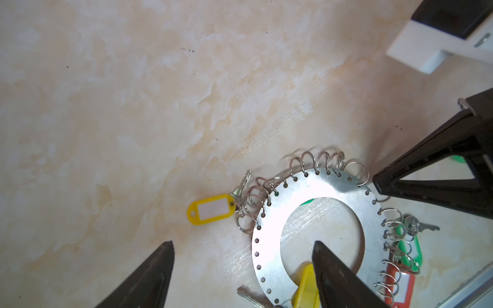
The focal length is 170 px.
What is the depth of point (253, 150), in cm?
17.7
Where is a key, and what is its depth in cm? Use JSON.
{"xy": [416, 227], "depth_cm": 18.0}
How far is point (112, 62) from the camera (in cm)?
17.5
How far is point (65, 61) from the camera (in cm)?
17.3
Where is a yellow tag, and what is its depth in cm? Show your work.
Location: (209, 210)
Endpoints: (187, 216), (234, 203)
Size in pixels = √((234 − 187)² + (216 − 203)²) = 49 px
True size ≈ 4.9 cm
Distance from the camera = focal length × true size ÷ size in pixels = 170 × 4.9 ÷ 49 = 17.0 cm
